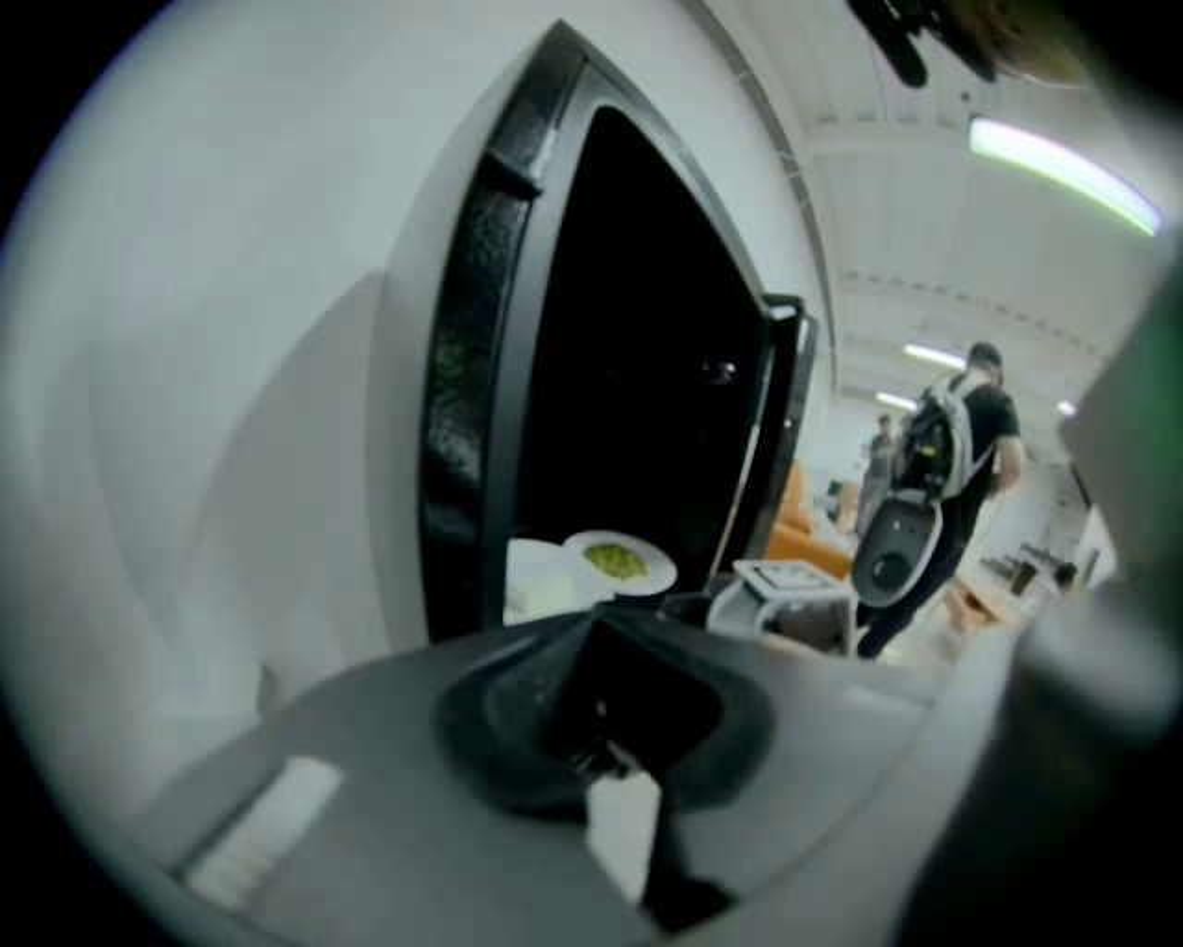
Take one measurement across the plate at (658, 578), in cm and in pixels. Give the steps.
True span ~ 15.5 cm
Edges: (569, 536), (670, 587)
Span in pixels = sqrt((670 - 569)**2 + (587 - 536)**2) = 113 px
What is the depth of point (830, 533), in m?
1.68
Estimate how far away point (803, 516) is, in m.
1.45
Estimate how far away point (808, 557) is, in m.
1.02
